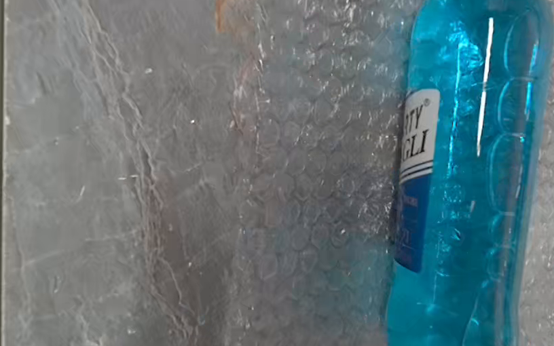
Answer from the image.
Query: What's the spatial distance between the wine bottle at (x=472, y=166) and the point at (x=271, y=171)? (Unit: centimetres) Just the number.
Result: 7.6
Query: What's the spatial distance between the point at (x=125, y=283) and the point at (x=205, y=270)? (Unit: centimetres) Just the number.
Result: 2.8
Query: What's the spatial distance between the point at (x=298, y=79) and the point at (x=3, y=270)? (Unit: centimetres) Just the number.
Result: 11.7
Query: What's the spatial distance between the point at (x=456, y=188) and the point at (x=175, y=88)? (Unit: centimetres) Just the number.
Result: 10.6
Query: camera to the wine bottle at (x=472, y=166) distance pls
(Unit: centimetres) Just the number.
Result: 15.7
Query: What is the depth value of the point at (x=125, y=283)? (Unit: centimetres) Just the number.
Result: 17.1
